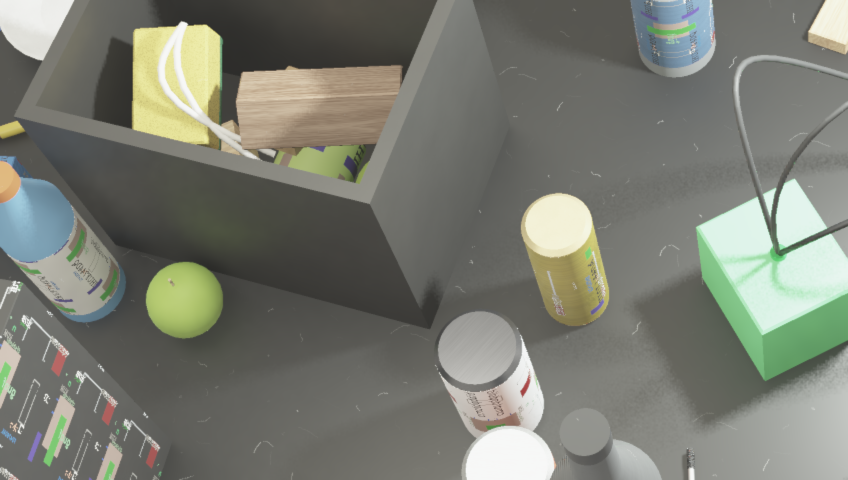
Q1. the bottle near x=57, y=248 further than 200 centimetres from cam
Yes or no?
A1. No.

Q2. If I'm looking through this camera, how far away is point x=761, y=276? Roughly is fine. Don't use digits.
A2. One hundred twenty-six centimetres.

Q3. how far away is the bolt near x=690, y=464 from the camera in this shot
Roughly is fine. Don't use digits.
A3. One hundred twenty-nine centimetres.

Q4. how far point x=388, y=314 from the can near x=488, y=372
Roughly is fine. Don't use digits.
A4. Eighteen centimetres.

